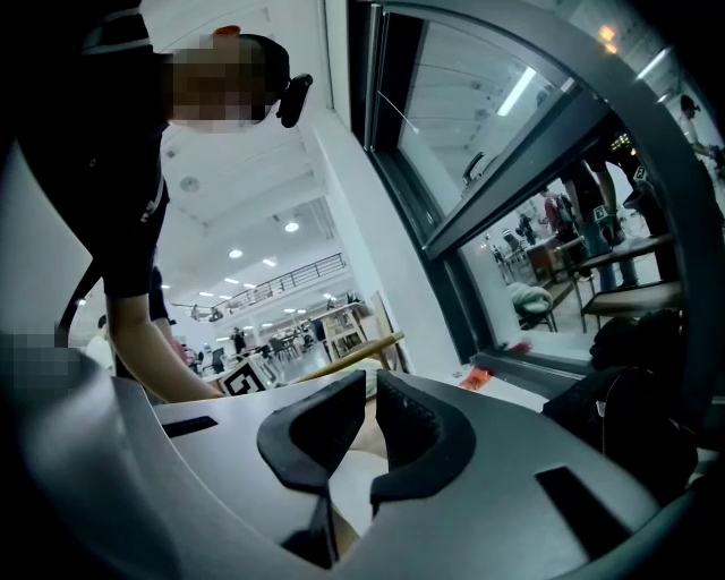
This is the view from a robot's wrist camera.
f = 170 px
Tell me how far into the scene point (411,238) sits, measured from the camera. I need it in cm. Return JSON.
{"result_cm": 90.5}

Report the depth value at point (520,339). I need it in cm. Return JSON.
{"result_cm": 77.8}

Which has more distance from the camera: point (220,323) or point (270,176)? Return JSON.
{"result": "point (220,323)"}

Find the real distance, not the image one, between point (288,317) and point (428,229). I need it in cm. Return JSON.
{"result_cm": 408.2}

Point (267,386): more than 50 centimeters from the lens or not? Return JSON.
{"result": false}

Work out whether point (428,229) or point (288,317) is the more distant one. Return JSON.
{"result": "point (288,317)"}

